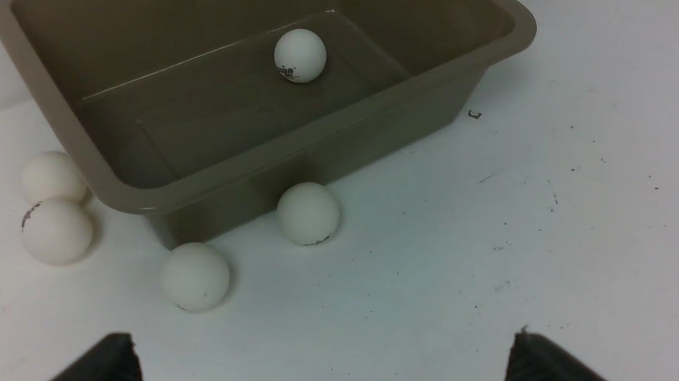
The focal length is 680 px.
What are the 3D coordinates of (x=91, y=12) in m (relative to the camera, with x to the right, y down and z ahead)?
(-0.173, -0.125, 0.472)

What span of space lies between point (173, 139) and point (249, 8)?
13.9 centimetres

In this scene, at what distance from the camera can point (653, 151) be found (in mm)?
568

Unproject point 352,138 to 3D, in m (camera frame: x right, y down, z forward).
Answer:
(0.009, -0.034, 0.448)

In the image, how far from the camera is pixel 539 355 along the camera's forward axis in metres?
0.105

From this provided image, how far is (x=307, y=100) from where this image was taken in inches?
21.76

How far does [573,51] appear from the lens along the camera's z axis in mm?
662

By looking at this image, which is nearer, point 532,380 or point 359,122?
point 532,380

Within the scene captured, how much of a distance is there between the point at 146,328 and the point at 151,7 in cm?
23.7

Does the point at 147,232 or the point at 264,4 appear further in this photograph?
the point at 264,4

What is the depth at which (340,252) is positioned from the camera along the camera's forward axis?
0.454m

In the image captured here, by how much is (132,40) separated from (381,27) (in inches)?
8.62

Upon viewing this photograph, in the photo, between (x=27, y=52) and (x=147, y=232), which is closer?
(x=27, y=52)

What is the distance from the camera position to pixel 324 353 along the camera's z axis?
0.398 m

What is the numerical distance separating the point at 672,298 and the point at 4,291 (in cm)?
44.1

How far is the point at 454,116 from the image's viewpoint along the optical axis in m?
0.546

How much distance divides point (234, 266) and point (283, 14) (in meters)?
0.255

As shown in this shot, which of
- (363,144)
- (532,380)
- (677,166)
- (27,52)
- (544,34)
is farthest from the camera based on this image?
(544,34)

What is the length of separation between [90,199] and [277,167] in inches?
6.30

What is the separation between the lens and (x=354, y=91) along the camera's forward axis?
566 millimetres

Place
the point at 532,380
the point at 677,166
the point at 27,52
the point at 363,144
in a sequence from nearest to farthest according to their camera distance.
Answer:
the point at 532,380
the point at 27,52
the point at 363,144
the point at 677,166

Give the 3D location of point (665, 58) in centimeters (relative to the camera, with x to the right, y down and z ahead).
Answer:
(31.0, -12.6, 67.1)

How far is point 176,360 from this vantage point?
1.335 ft
